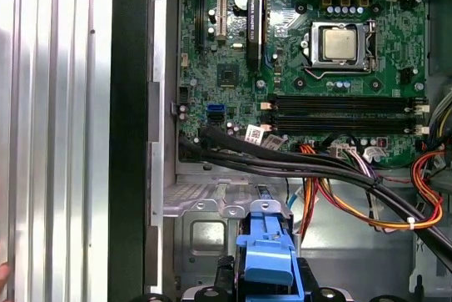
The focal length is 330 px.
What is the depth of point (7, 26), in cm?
34.7
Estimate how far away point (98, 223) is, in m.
0.347
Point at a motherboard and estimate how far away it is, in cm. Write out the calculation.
Location: (304, 28)
Opposite edges: (180, 51), (425, 51)
Size in the image = 425 - 180 = 245 px
Physical size ≈ 24.7 cm
Distance from the camera = focal length * physical size / size in the image = 330 * 24.7 / 245 = 33.3 cm
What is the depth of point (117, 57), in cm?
16.9
